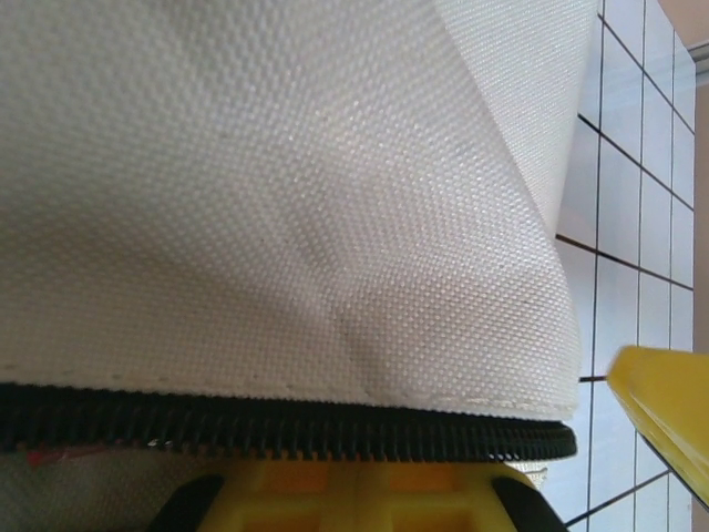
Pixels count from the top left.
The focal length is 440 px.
What's the depth to the point at 481,405?
A) 18.2 cm
B) 4.0 cm
C) 6.6 cm
D) 11.0 cm

C

How much distance separates the camera from the point at 186,65?
A) 5.4 cm
B) 3.2 cm

A

How much distance separates the camera from the black zipper seen at 277,430?
A) 5.8 cm
B) 10.2 cm
C) 1.9 cm
D) 3.3 cm

A

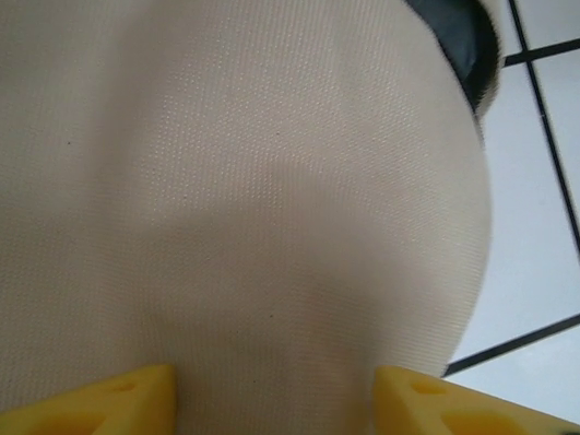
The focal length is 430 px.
What's the depth to the point at 192,359?
A) 9.3 cm
B) 13.9 cm

A

How much distance separates the camera from the point at 2,419?
A) 4.0 cm
B) 6.4 cm

B

How much distance separates the camera from the point at 493,412?
A) 7.2 cm
B) 10.3 cm

A

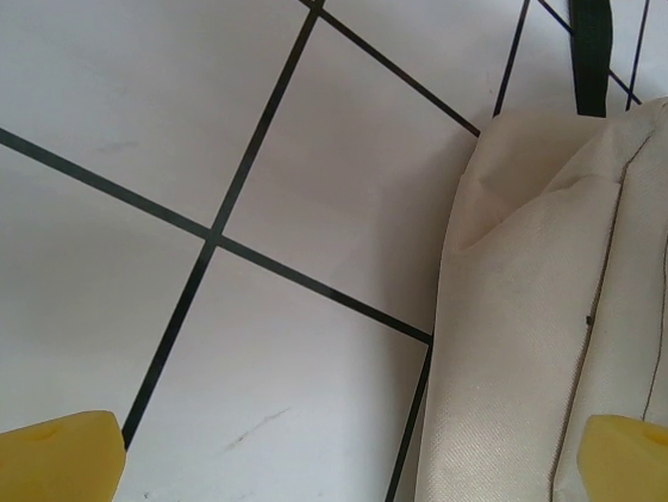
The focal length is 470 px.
What's the depth to the bag seen at 526,334?
A) 7.7 cm
B) 4.1 cm
C) 14.5 cm
D) 2.2 cm

C

How much distance separates the camera from the point at 182,327?
A) 4.0 cm
B) 7.6 cm
C) 2.1 cm
D) 14.7 cm

D

How much distance separates the camera from the point at 36,87?
A) 13.6 cm
B) 6.2 cm

A

